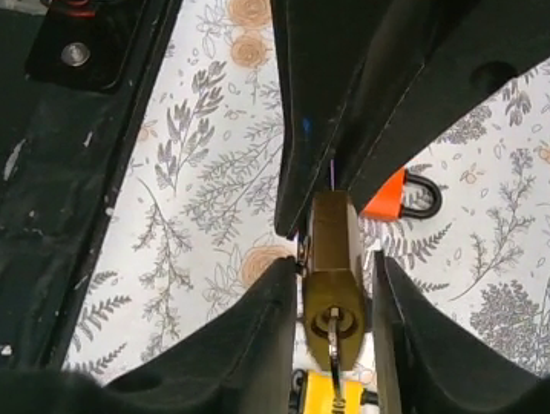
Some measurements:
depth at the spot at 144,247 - 41 centimetres
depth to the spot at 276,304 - 11 centimetres
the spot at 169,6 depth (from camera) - 48 centimetres
